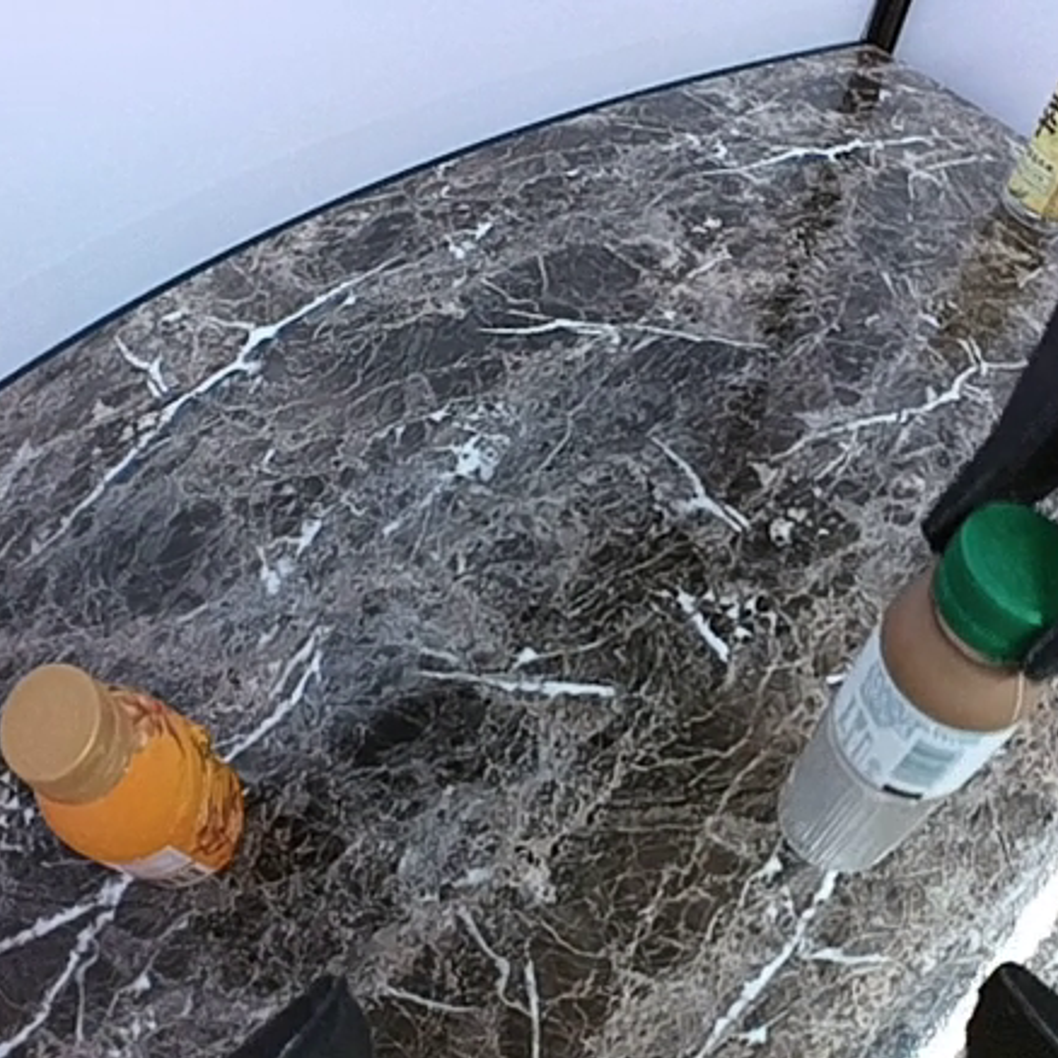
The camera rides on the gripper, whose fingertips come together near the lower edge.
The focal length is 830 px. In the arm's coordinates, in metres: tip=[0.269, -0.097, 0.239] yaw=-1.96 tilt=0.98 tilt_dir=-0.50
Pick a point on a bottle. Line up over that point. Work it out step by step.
Bottle: pixel (933, 694)
Going straight down, the gripper lands at: (576, 1032)
Gap right in the picture ≈ 0.083 m
Gap up in the picture ≈ 0.082 m
Picture right, in the arm's axes = (cos(yaw), sin(yaw)) = (cos(-1.96), sin(-1.96)) = (-0.379, -0.925)
Picture up, in the arm's axes = (-sin(yaw), cos(yaw)) = (0.925, -0.379)
Move = gap right × picture right + gap up × picture up = 0.083 × (-0.379, -0.925) + 0.082 × (0.925, -0.379) = (0.044, -0.108) m
New position = tip + move = (0.269, -0.097) + (0.044, -0.108) = (0.313, -0.205) m
Distance to move = √(0.044² + (-0.108)²) = 0.117 m
Lined up before moving (within 0.02 m)? 0.117 ≥ 0.02, so no
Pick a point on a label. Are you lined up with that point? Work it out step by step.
Label: pixel (911, 754)
Going straight down, the gripper lands at: (576, 1032)
Gap right in the picture ≈ 0.088 m
Gap up in the picture ≈ 0.074 m
Picture right, in the arm's axes = (cos(yaw), sin(yaw)) = (cos(-1.96), sin(-1.96)) = (-0.379, -0.925)
Picture up, in the arm's axes = (-sin(yaw), cos(yaw)) = (0.925, -0.379)
Move = gap right × picture right + gap up × picture up = 0.088 × (-0.379, -0.925) + 0.074 × (0.925, -0.379) = (0.035, -0.109) m
New position = tip + move = (0.269, -0.097) + (0.035, -0.109) = (0.304, -0.206) m
Distance to move = √(0.035² + (-0.109)²) = 0.114 m
Lined up (within 0.02 m)? 0.114 ≥ 0.02, so no
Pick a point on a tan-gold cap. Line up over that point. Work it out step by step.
Tan-gold cap: pixel (64, 735)
Going straight down, the gripper lands at: (576, 1032)
Gap right in the picture ≈ -0.162 m
Gap up in the picture ≈ 0.064 m
Picture right, in the arm's axes = (cos(yaw), sin(yaw)) = (cos(-1.96), sin(-1.96)) = (-0.379, -0.925)
Picture up, in the arm's axes = (-sin(yaw), cos(yaw)) = (0.925, -0.379)
Move = gap right × picture right + gap up × picture up = -0.162 × (-0.379, -0.925) + 0.064 × (0.925, -0.379) = (0.121, 0.126) m
New position = tip + move = (0.269, -0.097) + (0.121, 0.126) = (0.390, 0.029) m
Distance to move = √(0.121² + 0.126²) = 0.175 m
Lined up before moving (within 0.02 m)? 0.175 ≥ 0.02, so no
